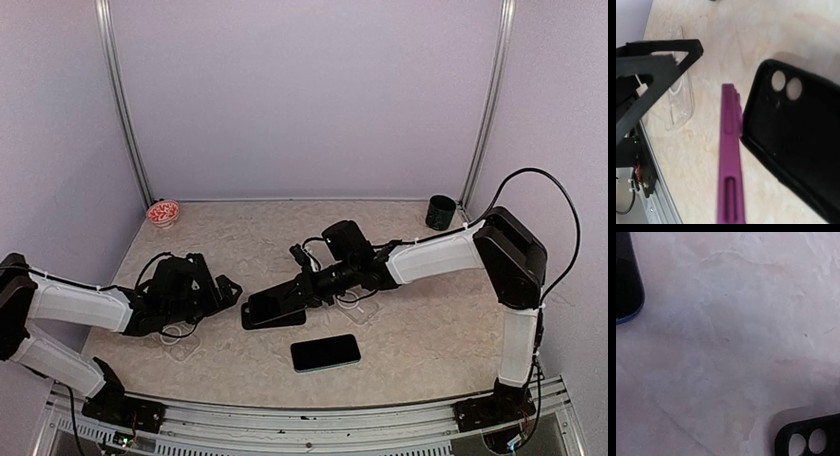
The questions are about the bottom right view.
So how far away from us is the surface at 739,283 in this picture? Seen from the camera, the surface at 739,283 lies at a depth of 17.1 centimeters.
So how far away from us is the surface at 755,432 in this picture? Seen from the camera, the surface at 755,432 lies at a depth of 15.4 centimeters.
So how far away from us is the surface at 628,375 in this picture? Seen from the camera, the surface at 628,375 lies at a depth of 13.4 centimeters.
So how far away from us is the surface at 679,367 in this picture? Seen from the camera, the surface at 679,367 lies at a depth of 14.6 centimeters.
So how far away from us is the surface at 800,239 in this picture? Seen from the camera, the surface at 800,239 lies at a depth of 20.0 centimeters.
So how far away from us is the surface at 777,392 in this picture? Seen from the camera, the surface at 777,392 lies at a depth of 16.5 centimeters.
